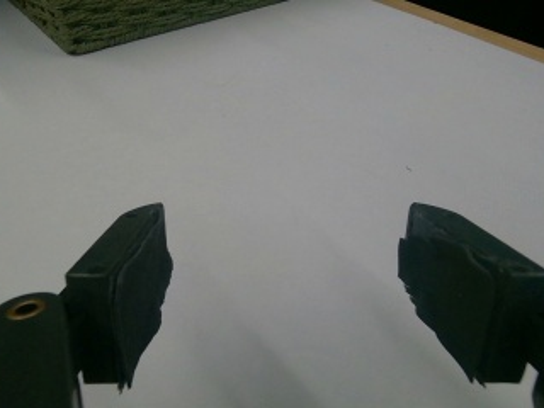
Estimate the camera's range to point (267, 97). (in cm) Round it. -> 27
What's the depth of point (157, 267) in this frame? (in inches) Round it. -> 3
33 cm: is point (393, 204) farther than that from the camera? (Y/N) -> N
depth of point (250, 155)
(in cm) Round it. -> 22
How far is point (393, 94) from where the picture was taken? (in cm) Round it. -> 28
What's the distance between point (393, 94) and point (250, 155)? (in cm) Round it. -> 13
